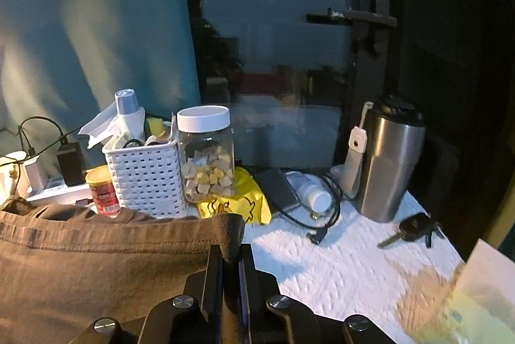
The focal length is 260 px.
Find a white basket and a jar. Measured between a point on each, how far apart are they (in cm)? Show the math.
White basket: pixel (144, 178), depth ≈ 31.5 cm
Jar: pixel (207, 158), depth ≈ 30.7 cm
Difference across the image ≈ 8.4 cm
Depth difference = 31.5 − 30.7 = 0.8 cm
Distance = √(difference across the image² + depth difference²) = √(8.4² + 0.8²) = 8.4 cm
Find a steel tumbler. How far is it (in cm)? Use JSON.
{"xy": [390, 170], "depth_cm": 28.2}
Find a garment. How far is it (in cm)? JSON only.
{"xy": [65, 213], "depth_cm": 30.2}
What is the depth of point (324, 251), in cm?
28.6
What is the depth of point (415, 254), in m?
0.259
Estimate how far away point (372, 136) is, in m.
0.282
